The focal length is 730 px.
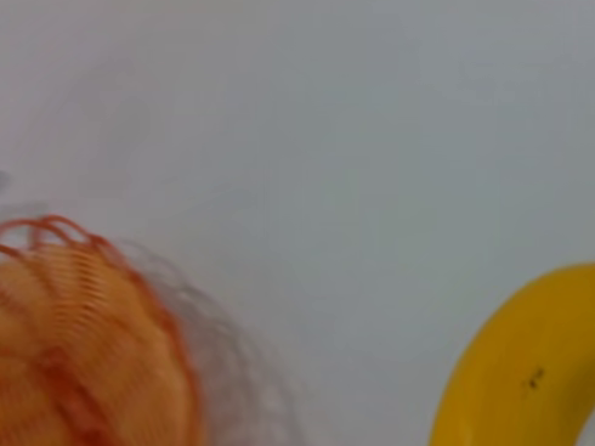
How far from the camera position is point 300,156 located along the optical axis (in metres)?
0.372

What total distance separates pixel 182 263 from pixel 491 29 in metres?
0.196

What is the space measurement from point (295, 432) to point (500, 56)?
8.14 inches

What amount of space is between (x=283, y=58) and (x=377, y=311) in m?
0.173

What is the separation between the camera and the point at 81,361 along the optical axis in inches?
13.38

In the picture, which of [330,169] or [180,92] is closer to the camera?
[330,169]

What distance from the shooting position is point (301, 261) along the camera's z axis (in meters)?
0.337

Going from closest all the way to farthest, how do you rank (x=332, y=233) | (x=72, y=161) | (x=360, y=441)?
(x=360, y=441) < (x=332, y=233) < (x=72, y=161)

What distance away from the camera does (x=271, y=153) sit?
0.380 m

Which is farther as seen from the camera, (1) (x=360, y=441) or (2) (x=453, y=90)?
(2) (x=453, y=90)

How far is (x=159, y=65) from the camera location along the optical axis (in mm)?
450

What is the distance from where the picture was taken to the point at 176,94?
16.93 inches

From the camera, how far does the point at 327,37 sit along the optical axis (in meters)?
0.413

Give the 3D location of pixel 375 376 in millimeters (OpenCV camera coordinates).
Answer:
(31, 62, 294)

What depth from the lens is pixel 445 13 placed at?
39.2cm

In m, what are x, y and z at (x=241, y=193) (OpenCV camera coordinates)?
(-0.028, -0.015, 0.372)

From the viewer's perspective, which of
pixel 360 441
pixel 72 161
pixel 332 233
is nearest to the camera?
pixel 360 441

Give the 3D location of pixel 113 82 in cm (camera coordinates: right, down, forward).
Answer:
(-11.2, -8.6, 45.6)

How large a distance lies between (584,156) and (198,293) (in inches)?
7.26

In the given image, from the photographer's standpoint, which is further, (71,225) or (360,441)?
(71,225)

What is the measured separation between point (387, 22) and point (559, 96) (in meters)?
0.110

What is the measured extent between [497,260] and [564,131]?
7.1 centimetres

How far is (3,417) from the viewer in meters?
0.336
